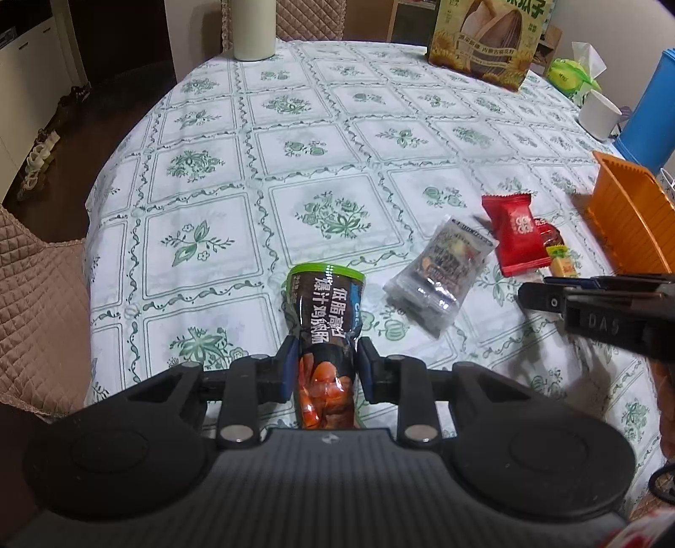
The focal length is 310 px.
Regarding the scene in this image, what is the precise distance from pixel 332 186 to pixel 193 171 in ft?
0.401

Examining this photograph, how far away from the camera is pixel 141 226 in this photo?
0.701 feet

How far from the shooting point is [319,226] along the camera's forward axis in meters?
0.226

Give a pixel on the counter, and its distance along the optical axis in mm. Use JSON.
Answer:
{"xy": [295, 138], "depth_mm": 282}

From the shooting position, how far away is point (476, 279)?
21.1 centimetres

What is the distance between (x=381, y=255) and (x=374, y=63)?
37.0 centimetres

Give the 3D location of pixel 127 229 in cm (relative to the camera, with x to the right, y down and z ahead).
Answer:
(-15.9, -2.9, 21.1)

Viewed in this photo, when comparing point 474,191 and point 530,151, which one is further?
point 530,151

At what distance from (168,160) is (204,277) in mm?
141

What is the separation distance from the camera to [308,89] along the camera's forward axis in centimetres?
34.2

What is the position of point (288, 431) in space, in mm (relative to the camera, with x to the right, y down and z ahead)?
(-9, 36, 62)

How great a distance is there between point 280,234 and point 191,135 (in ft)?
0.535

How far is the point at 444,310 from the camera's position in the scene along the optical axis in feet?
0.578

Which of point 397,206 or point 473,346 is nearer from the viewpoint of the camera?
point 473,346

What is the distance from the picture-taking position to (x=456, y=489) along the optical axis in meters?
0.042

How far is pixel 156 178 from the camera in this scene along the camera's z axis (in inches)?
9.57

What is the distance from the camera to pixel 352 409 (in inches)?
5.07

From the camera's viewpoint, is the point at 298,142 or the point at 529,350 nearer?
the point at 529,350
